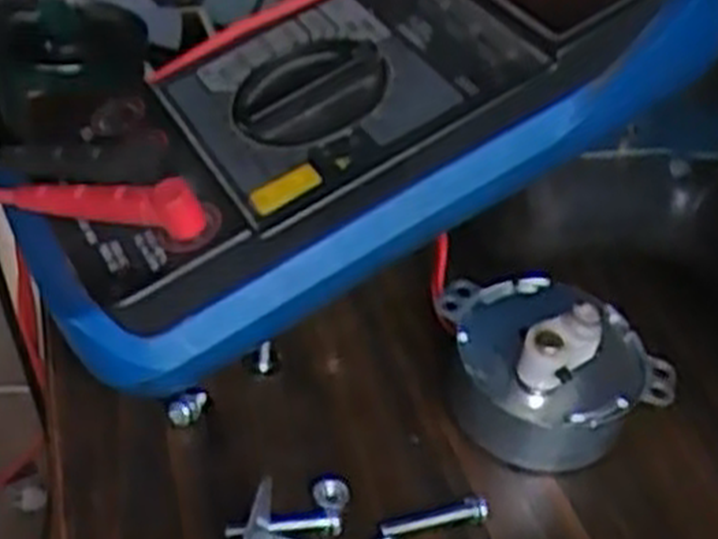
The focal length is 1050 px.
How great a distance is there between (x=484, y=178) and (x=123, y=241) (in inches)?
3.57

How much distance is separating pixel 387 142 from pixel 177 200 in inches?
2.16

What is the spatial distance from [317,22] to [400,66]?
0.037 metres

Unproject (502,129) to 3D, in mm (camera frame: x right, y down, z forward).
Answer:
(36, -35, 265)

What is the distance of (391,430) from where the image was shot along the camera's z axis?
0.913 ft

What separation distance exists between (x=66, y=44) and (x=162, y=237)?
93.2cm

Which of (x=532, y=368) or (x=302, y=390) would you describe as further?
(x=302, y=390)

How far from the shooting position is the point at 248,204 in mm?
258

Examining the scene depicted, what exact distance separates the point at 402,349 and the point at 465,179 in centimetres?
6.1

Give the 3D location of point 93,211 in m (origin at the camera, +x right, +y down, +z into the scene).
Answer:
(-0.065, -0.014, 0.260)

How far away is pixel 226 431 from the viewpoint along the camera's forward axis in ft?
0.891

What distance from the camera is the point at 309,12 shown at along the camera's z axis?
12.04 inches

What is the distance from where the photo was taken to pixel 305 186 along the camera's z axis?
0.845ft

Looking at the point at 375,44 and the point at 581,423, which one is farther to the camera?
the point at 375,44

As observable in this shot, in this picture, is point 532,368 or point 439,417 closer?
point 532,368

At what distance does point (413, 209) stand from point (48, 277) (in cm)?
9.0

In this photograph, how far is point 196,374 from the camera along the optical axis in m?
0.261

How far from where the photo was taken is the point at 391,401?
0.938 feet

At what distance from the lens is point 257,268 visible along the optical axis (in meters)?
0.253

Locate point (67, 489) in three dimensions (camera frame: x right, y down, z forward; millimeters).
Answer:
(-68, 51, 247)

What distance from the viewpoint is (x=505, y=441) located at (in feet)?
0.870
